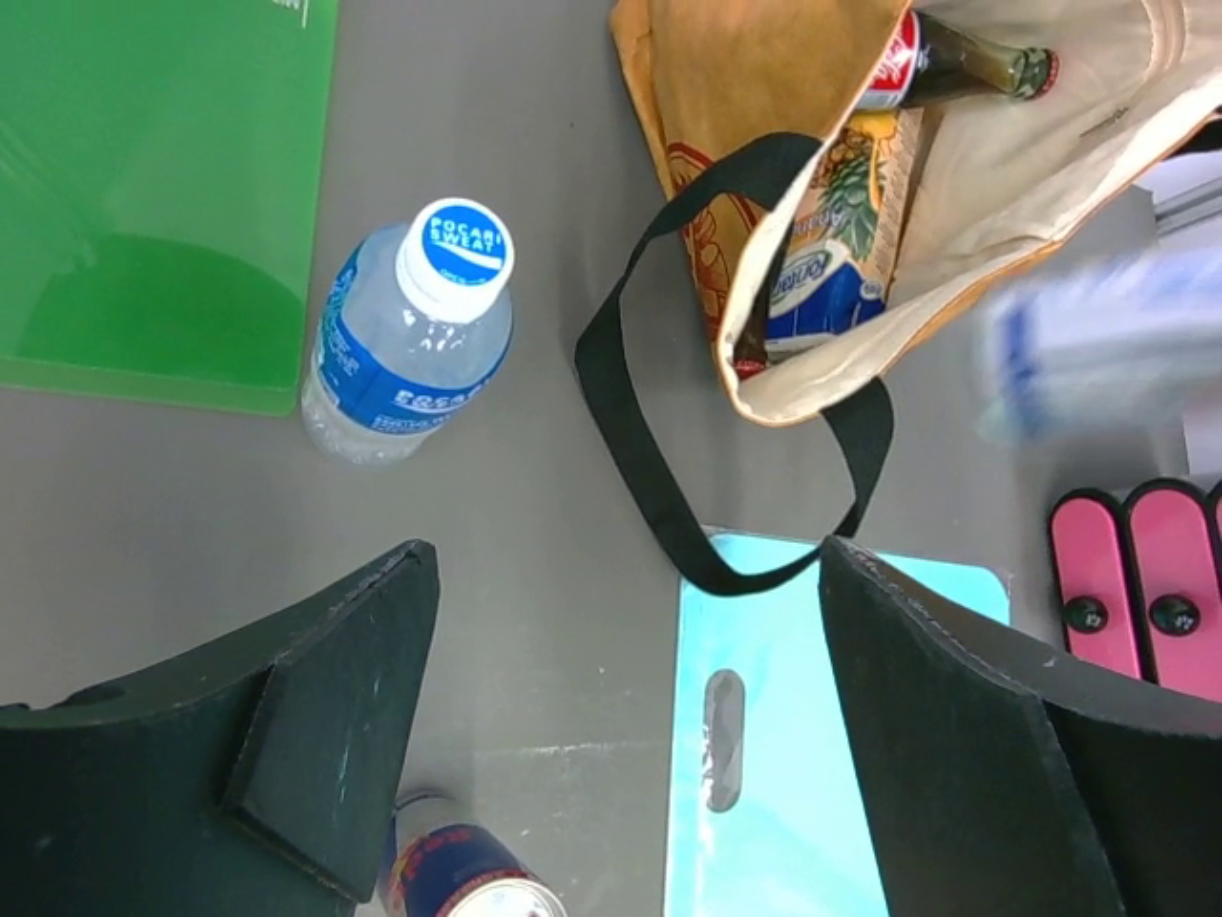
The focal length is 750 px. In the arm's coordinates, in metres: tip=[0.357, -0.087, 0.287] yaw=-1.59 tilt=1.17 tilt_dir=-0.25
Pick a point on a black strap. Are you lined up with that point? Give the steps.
Black strap: pixel (760, 170)
Going straight down, the gripper lands at: (389, 608)
Error right in the picture: about 0.099 m
Error up in the picture: about 0.166 m
Picture right, in the arm's axes = (cos(yaw), sin(yaw)) = (cos(-1.59), sin(-1.59)) = (-0.019, -1.000)
Picture up, in the arm's axes = (-sin(yaw), cos(yaw)) = (1.000, -0.019)
Move = error right * picture right + error up * picture up = 0.099 * (-0.019, -1.000) + 0.166 * (1.000, -0.019) = (0.164, -0.102) m
Target = tip + move = (0.357, -0.087) + (0.164, -0.102) = (0.521, -0.189) m
Distance to move = sqrt(0.164^2 + (-0.102)^2) = 0.193 m
Lined up (within 0.02 m)? 0.193 >= 0.02, so no
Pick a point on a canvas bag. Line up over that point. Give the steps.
Canvas bag: pixel (739, 85)
Going straight down, the gripper lands at: (389, 608)
Error right in the picture: about 0.122 m
Error up in the picture: about 0.246 m
Picture right, in the arm's axes = (cos(yaw), sin(yaw)) = (cos(-1.59), sin(-1.59)) = (-0.019, -1.000)
Picture up, in the arm's axes = (-sin(yaw), cos(yaw)) = (1.000, -0.019)
Move = error right * picture right + error up * picture up = 0.122 * (-0.019, -1.000) + 0.246 * (1.000, -0.019) = (0.244, -0.127) m
Target = tip + move = (0.357, -0.087) + (0.244, -0.127) = (0.601, -0.214) m
Distance to move = sqrt(0.244^2 + (-0.127)^2) = 0.275 m
Lined up already (within 0.02 m)? 0.275 >= 0.02, so no
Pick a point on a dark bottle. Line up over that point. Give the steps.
Dark bottle: pixel (936, 62)
Going straight down, the gripper lands at: (389, 608)
Error right in the picture: about 0.267 m
Error up in the picture: about 0.318 m
Picture right, in the arm's axes = (cos(yaw), sin(yaw)) = (cos(-1.59), sin(-1.59)) = (-0.019, -1.000)
Picture up, in the arm's axes = (-sin(yaw), cos(yaw)) = (1.000, -0.019)
Move = error right * picture right + error up * picture up = 0.267 * (-0.019, -1.000) + 0.318 * (1.000, -0.019) = (0.313, -0.273) m
Target = tip + move = (0.357, -0.087) + (0.313, -0.273) = (0.670, -0.360) m
Distance to move = sqrt(0.313^2 + (-0.273)^2) = 0.415 m
Lined up already (within 0.02 m)? 0.415 >= 0.02, so no
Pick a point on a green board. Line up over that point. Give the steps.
Green board: pixel (163, 123)
Going straight down, the gripper lands at: (389, 608)
Error right in the picture: about -0.129 m
Error up in the picture: about 0.233 m
Picture right, in the arm's axes = (cos(yaw), sin(yaw)) = (cos(-1.59), sin(-1.59)) = (-0.019, -1.000)
Picture up, in the arm's axes = (-sin(yaw), cos(yaw)) = (1.000, -0.019)
Move = error right * picture right + error up * picture up = -0.129 * (-0.019, -1.000) + 0.233 * (1.000, -0.019) = (0.235, 0.125) m
Target = tip + move = (0.357, -0.087) + (0.235, 0.125) = (0.592, 0.038) m
Distance to move = sqrt(0.235^2 + 0.125^2) = 0.266 m
Lined up already (within 0.02 m)? 0.266 >= 0.02, so no
